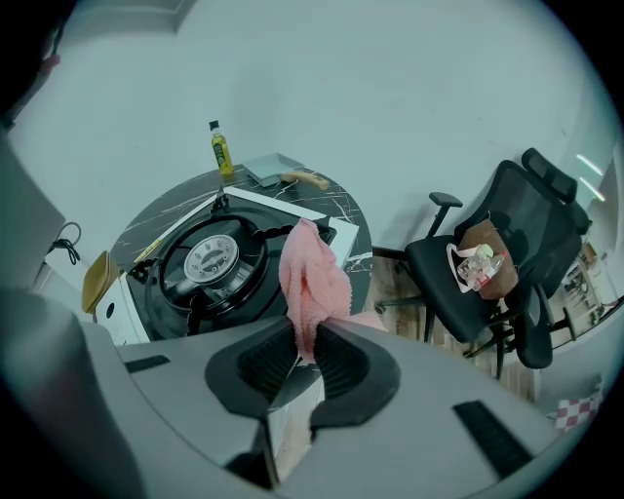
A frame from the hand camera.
The camera sees the surface at (205, 123) at a depth of 54.0 cm.
Measured from the camera, the pink cloth at (312, 283) is 10.1 cm away.
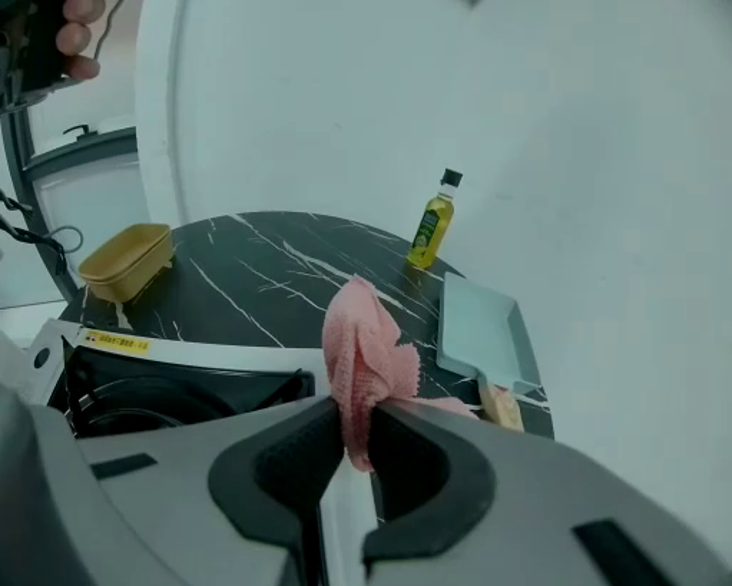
The camera sees the stove at (172, 354) at a depth of 13.3 cm.
Measured from the camera, the cloth at (363, 346) is 10.2 cm away.
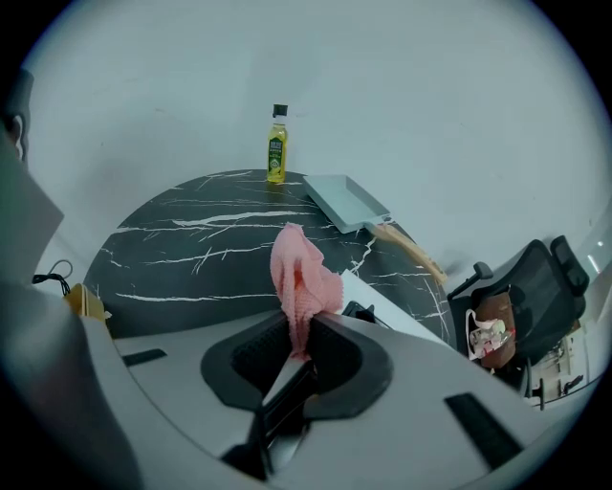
The camera sees the pink cloth at (301, 277) at a depth of 10.0 cm.
Measured from the camera, the surface at (423, 263) is 20.7 cm away.
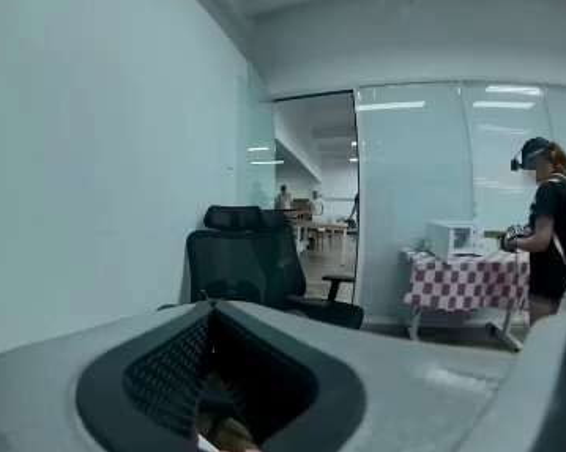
The camera sees the surface at (216, 112) at a depth of 147.5 cm.
Measured from the camera, the surface at (390, 43) is 214.6 cm away.
